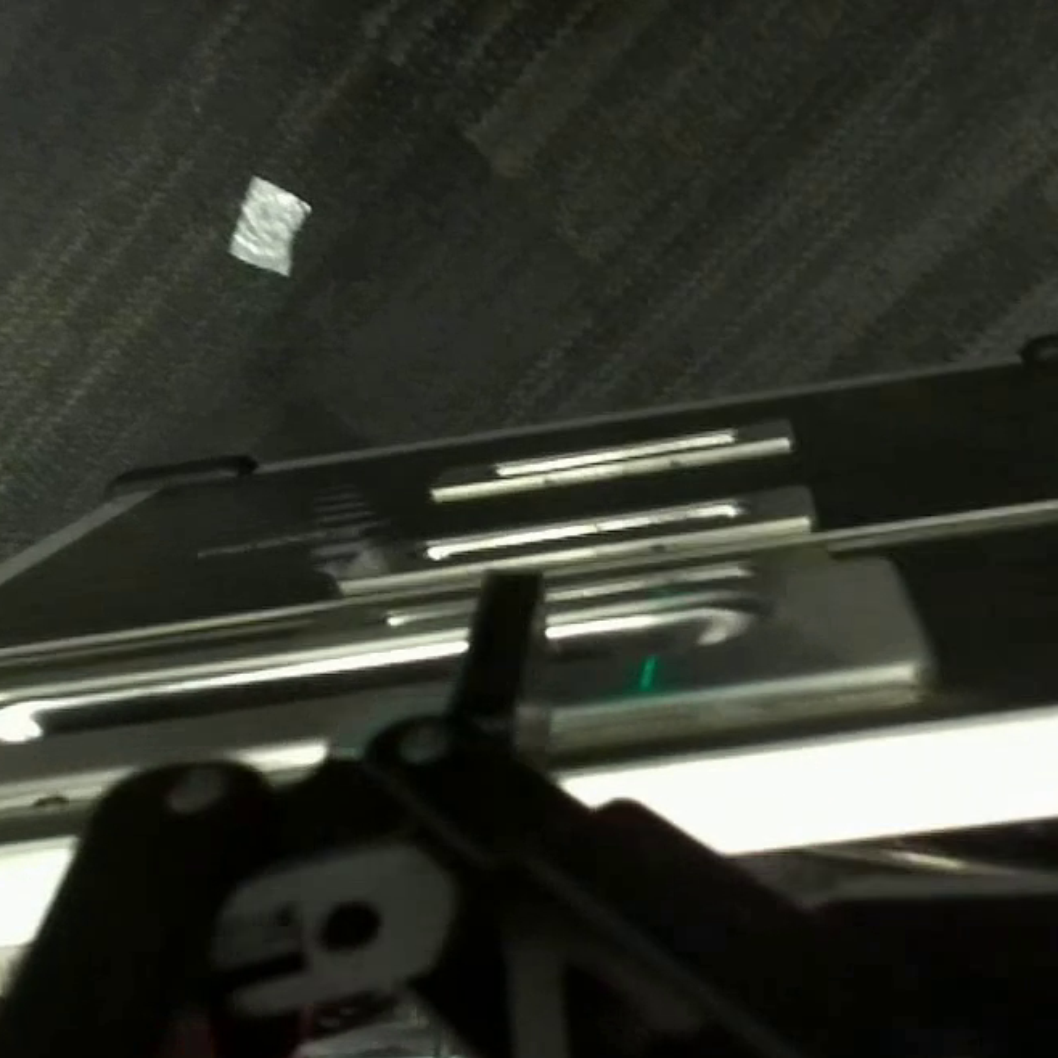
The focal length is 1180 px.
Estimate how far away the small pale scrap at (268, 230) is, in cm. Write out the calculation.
True span ≈ 6.7 cm
Edge pixels: (257, 266), (282, 188)
Span in the image = sqrt((282 - 257)^2 + (266 - 188)^2) = 82 px
Distance from the camera = focal length * true span / span in the image = 1180 * 6.7 / 82 = 96.4 cm
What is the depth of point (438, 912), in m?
0.10
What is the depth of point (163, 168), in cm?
96.2
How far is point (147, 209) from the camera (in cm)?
97.4
